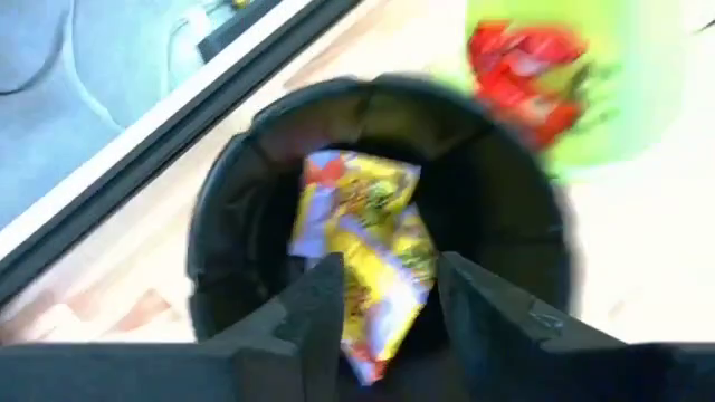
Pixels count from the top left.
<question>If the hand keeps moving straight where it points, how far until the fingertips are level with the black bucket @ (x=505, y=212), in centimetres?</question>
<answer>Roughly 9.4 centimeters.</answer>
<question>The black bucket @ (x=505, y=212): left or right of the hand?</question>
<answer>Easy: right.</answer>
